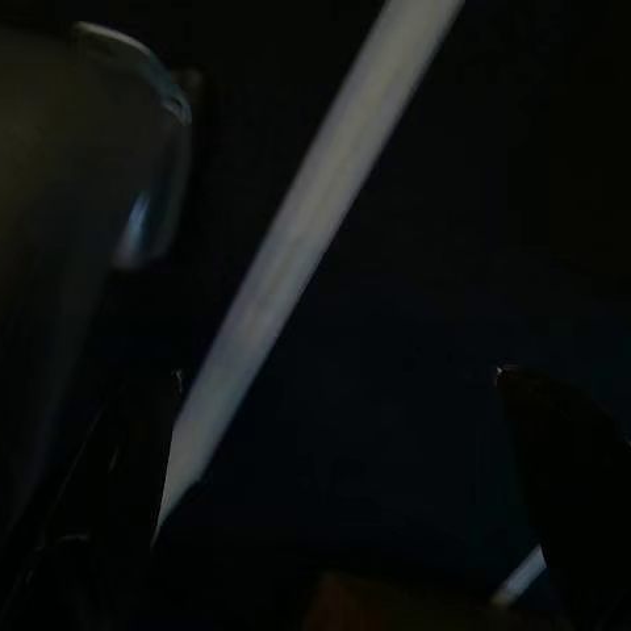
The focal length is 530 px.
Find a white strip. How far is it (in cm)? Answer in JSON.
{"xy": [409, 29], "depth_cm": 50.5}
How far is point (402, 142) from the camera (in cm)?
53.7
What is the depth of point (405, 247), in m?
0.57
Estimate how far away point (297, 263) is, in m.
0.57
